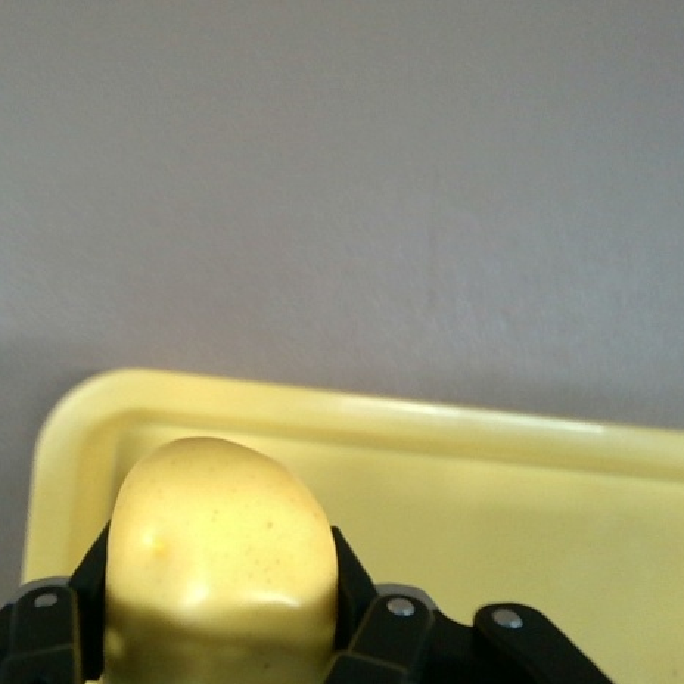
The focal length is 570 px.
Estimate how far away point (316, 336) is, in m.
0.240
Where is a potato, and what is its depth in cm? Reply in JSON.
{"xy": [220, 618], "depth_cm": 11.0}
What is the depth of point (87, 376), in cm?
23.4
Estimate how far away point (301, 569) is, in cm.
11.8
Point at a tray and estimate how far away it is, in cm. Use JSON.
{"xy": [593, 524], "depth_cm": 24.9}
